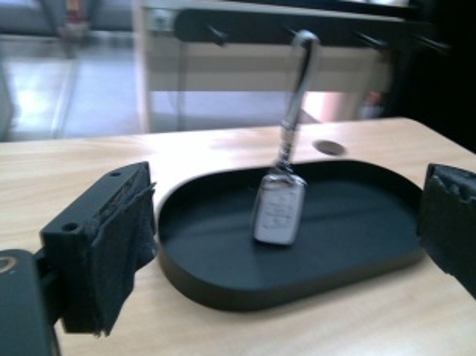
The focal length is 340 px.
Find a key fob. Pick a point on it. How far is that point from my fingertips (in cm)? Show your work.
Where the fingertips would meet: at (281, 198), depth ≈ 11.4 cm
Key fob: at (278, 205), depth ≈ 30.1 cm
Forward = object depth − fingertip depth = 30.1 − 11.4 = 18.7 cm
Right of the fingertips ≈ 1.3 cm
Down from the fingertips ≈ 1.8 cm
Straight-line distance = √(forward² + right² + down²) = √(18.7² + 1.3² + 1.8²) = 18.8 cm
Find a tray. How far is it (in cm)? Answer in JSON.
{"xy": [239, 274], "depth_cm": 28.3}
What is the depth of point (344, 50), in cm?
174.7
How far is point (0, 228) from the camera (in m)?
0.29
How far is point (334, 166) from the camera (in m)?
0.42
